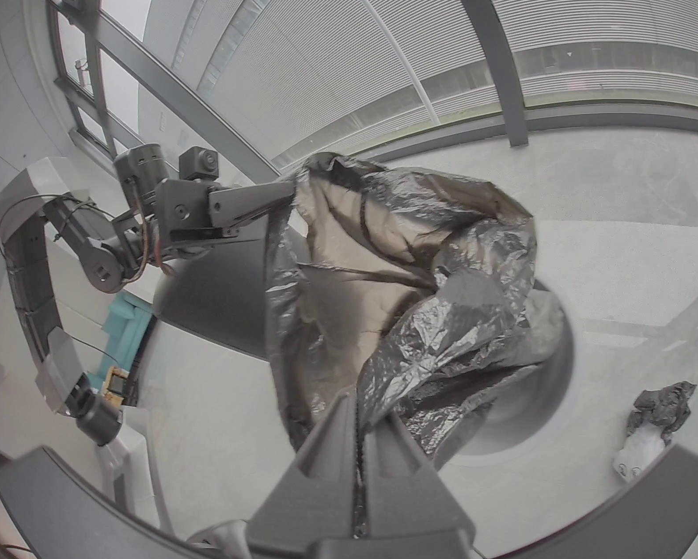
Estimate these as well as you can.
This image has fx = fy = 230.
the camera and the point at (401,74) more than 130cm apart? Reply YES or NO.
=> NO
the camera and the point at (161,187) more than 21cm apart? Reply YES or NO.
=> NO
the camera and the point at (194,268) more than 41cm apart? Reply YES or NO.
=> NO
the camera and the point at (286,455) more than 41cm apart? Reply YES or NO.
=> YES
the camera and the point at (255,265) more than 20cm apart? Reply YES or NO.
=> YES
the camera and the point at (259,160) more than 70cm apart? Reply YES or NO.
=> YES
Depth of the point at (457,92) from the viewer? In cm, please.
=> roughly 61.1cm
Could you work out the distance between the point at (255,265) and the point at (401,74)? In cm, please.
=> roughly 83.2cm
